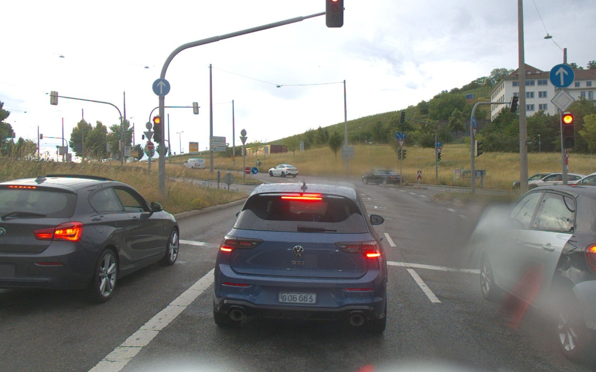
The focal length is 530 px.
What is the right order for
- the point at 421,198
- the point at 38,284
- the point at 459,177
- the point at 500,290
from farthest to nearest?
the point at 459,177
the point at 421,198
the point at 500,290
the point at 38,284

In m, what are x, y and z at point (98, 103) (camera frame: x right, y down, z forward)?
(-15.49, -6.11, 41.59)

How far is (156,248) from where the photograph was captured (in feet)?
27.2

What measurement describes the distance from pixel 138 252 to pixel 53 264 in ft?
5.78

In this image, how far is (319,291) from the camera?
479cm

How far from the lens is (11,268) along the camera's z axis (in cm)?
564

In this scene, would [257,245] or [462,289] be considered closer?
[257,245]

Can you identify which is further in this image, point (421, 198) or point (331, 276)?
point (421, 198)

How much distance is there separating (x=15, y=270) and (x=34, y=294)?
70cm

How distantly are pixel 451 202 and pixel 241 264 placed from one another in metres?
23.0

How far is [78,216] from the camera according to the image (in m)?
5.95

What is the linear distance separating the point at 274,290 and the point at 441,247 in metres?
8.78

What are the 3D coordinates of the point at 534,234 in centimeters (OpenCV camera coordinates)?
(258, 51, 577)

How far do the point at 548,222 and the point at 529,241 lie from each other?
0.27 m

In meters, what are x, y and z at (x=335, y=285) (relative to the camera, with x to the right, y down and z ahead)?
(0.34, 0.85, 4.78)

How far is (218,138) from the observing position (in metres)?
58.9

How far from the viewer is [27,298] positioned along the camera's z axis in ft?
19.4

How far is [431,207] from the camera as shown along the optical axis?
25232 millimetres

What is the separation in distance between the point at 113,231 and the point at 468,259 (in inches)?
279

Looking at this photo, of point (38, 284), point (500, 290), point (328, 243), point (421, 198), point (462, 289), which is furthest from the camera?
point (421, 198)

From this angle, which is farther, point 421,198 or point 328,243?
point 421,198

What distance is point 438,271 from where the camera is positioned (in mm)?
9208

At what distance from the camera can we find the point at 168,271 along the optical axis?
845 cm
